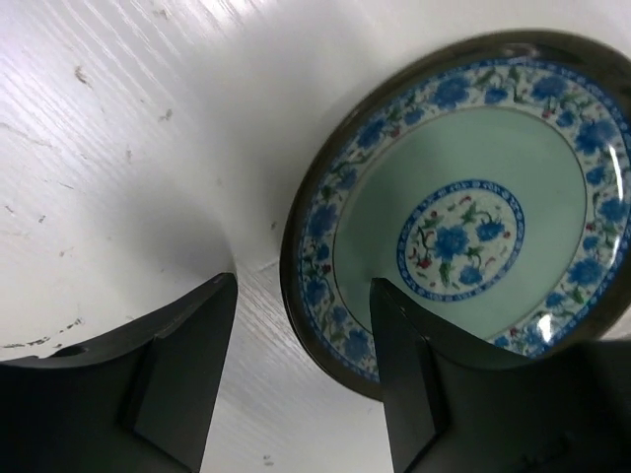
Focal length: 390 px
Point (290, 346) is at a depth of 167mm.
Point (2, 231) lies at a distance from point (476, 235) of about 173mm.
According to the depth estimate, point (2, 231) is 131mm from the camera.
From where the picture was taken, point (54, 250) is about 136mm away.
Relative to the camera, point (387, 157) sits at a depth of 134mm.
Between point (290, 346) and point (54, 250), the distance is 97mm.
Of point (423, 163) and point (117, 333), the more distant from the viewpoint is point (423, 163).
